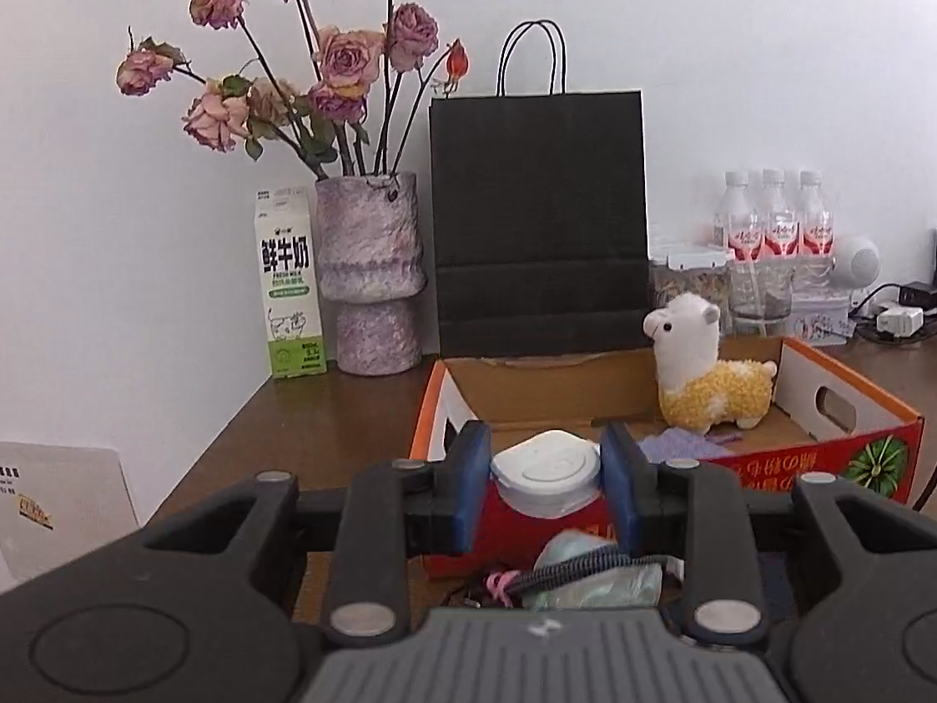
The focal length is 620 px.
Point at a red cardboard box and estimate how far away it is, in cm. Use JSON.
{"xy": [879, 447], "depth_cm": 34.7}
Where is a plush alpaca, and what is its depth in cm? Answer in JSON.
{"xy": [707, 372], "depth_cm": 51.8}
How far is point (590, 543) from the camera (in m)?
0.295
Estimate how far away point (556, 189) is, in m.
0.728
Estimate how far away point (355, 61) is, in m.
0.582
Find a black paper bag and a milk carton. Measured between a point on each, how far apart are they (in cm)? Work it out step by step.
Black paper bag: pixel (541, 218), depth ≈ 73.0 cm
Milk carton: pixel (288, 293), depth ≈ 72.2 cm
Gap across the image ≈ 32.4 cm
Depth gap = 73.0 − 72.2 = 0.8 cm
Straight-line distance = √(gap across the image² + depth gap²) = √(32.4² + 0.8²) = 32.4 cm
